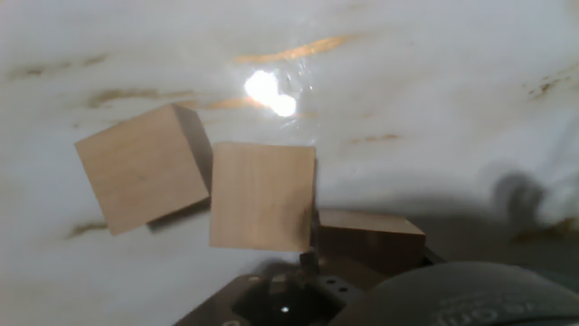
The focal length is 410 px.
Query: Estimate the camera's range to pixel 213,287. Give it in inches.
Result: The estimated depth of pixel 213,287 from the camera is 9.7 inches.
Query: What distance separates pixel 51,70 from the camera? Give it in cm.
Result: Seen from the camera, pixel 51,70 lies at a depth of 24.0 centimetres.
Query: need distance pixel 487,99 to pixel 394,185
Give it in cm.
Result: The straight-line distance between pixel 487,99 and pixel 394,185 is 7.2 centimetres.
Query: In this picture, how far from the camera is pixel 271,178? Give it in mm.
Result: The distance from the camera to pixel 271,178 is 192 millimetres.
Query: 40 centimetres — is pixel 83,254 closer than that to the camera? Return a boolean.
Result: true
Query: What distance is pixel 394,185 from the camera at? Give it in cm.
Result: The distance from the camera to pixel 394,185 is 24.2 centimetres.
